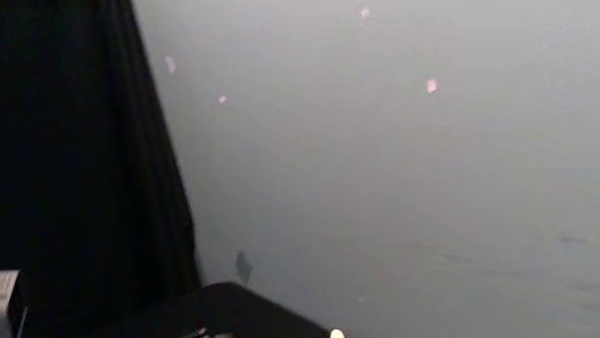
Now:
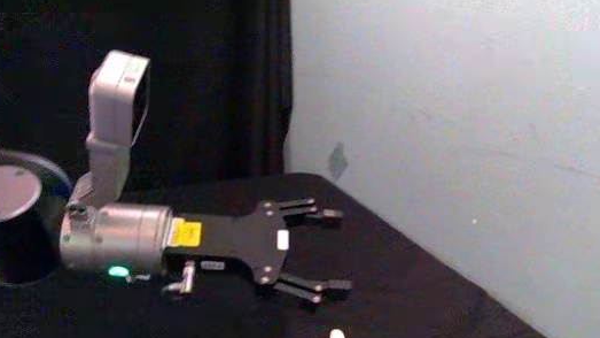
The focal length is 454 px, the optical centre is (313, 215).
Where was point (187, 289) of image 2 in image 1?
out of view
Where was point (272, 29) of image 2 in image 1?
[158, 160]
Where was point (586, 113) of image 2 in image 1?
[409, 201]
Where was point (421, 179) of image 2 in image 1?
[312, 271]
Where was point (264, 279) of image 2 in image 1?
out of view
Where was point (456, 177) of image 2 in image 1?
[337, 265]
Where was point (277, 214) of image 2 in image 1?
out of view
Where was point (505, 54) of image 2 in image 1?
[342, 162]
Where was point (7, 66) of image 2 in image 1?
out of view
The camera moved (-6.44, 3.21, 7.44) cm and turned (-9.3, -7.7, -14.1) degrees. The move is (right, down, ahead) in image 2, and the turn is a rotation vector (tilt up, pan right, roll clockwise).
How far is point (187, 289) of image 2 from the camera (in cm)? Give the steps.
Same point in image 1: out of view, so can't triangulate
Depth ≈ 33.5 cm
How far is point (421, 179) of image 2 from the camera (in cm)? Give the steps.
Same point in image 1: (312, 271)
Lens distortion: small
With the camera's turn undone = (312, 271) rotated by (9.3, 7.7, 14.1) degrees = (368, 203)
Parallax in x = 368 − 421 = -53 px
Pixels from centre = 368 − 313 = 55 px
Depth = (focal length × move right − pixels from centre × move ahead) ÷ parallax = (454 × (-6.44) − 55 × 7.44) ÷ (-53) = (-2923.76 − 409.2) ÷ (-53) = -3332.96 ÷ (-53) = 62.9 cm
